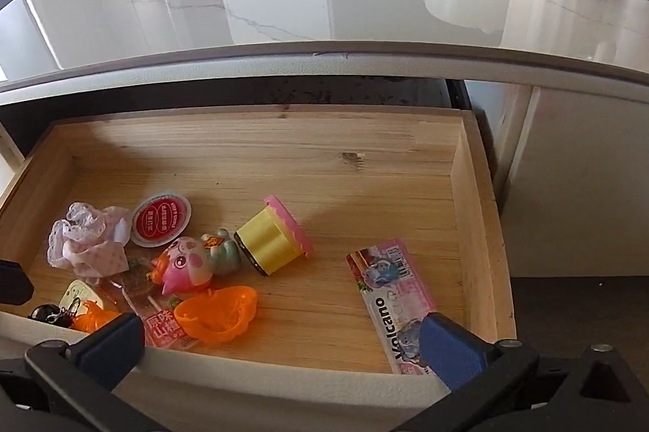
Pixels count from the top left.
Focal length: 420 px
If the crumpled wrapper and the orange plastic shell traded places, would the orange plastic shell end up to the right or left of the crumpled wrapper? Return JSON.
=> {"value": "left"}
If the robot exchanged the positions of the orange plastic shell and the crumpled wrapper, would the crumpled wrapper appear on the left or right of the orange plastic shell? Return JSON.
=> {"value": "right"}
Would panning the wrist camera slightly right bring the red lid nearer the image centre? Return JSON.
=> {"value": "no"}
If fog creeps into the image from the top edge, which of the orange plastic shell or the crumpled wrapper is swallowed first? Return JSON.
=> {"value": "the crumpled wrapper"}
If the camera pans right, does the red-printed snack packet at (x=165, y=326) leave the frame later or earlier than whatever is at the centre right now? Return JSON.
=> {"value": "earlier"}
